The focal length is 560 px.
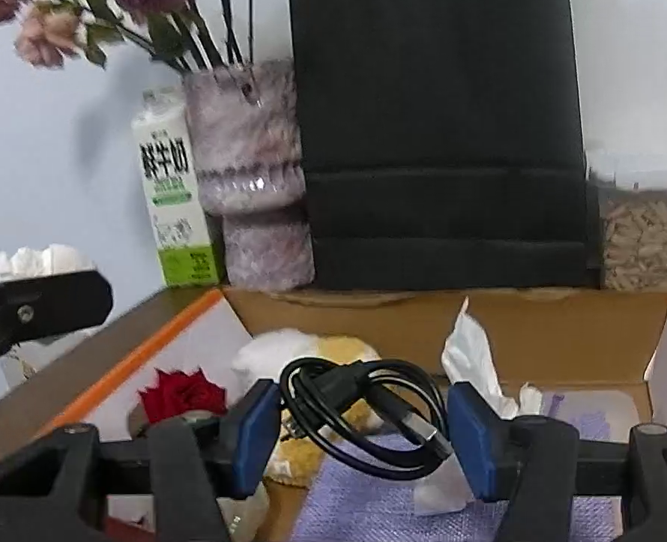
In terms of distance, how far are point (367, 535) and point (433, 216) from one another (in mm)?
316

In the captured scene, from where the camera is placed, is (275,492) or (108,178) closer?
(275,492)

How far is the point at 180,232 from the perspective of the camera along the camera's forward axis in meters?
0.636

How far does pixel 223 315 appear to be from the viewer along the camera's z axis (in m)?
0.418

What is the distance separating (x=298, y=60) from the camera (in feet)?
1.594

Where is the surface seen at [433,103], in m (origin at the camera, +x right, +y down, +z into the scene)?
(0.083, -0.141, 0.450)

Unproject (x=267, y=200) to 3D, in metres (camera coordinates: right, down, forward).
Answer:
(-0.066, -0.069, 0.545)

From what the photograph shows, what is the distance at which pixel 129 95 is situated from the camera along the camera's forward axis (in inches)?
28.68

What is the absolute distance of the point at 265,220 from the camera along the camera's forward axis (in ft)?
1.862

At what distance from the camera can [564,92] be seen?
390mm

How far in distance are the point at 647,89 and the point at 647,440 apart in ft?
1.630

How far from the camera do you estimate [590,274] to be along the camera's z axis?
44.9 cm

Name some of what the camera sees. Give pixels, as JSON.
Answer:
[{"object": "coiled cable", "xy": [365, 425]}]

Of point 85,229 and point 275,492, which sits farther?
point 85,229

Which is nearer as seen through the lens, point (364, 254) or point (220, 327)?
point (220, 327)

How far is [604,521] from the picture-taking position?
0.618ft

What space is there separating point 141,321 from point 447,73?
401 millimetres

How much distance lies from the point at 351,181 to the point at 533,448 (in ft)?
1.428
